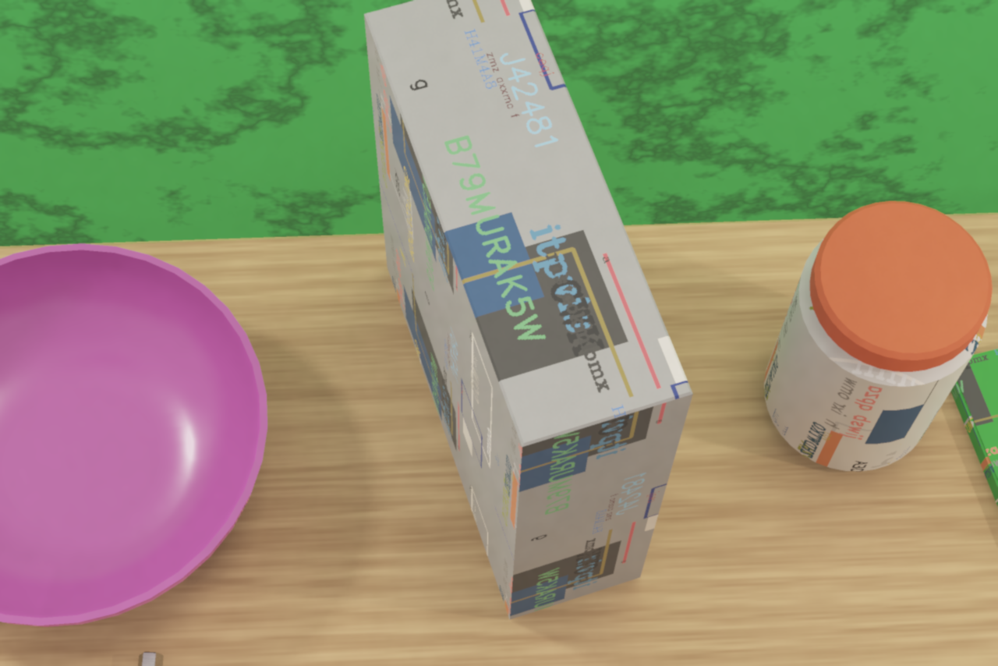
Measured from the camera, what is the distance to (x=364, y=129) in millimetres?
1151

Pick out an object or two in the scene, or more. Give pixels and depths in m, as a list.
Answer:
- jar (877,334): 0.677 m

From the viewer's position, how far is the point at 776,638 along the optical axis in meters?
0.749

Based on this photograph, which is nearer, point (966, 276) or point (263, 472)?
point (966, 276)

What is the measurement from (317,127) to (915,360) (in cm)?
56.0

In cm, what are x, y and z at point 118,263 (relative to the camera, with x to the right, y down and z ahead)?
(-16.3, -3.0, 77.6)

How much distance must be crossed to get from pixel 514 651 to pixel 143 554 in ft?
0.520

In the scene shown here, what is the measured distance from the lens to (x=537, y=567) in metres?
0.695

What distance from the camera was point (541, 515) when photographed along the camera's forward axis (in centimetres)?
63.9

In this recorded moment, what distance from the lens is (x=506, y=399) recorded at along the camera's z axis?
0.577m

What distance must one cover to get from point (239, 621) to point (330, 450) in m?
0.083

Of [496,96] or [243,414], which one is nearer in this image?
[496,96]

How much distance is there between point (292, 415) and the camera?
0.787 metres

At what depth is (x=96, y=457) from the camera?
77.4 centimetres

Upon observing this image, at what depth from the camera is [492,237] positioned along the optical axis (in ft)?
1.972

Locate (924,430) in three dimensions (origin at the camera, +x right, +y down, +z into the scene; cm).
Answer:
(17.8, 4.1, 75.9)

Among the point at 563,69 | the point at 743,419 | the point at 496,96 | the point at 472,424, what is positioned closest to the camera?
the point at 496,96

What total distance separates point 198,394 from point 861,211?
29.0 cm
